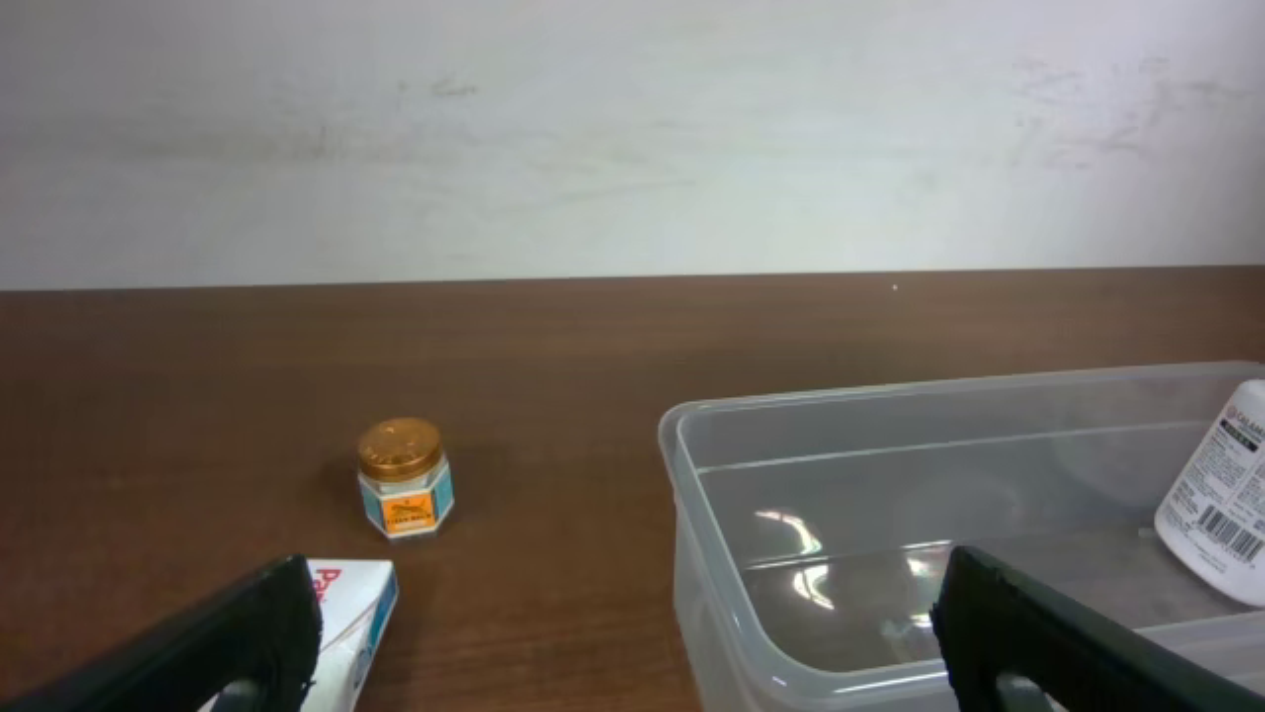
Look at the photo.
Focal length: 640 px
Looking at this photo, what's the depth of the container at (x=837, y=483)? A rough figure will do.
approx. 30 centimeters

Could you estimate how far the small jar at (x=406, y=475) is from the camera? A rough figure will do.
approx. 30 centimeters

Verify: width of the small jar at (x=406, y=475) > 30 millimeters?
yes

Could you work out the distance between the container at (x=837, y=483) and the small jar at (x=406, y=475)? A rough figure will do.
approx. 20 centimeters

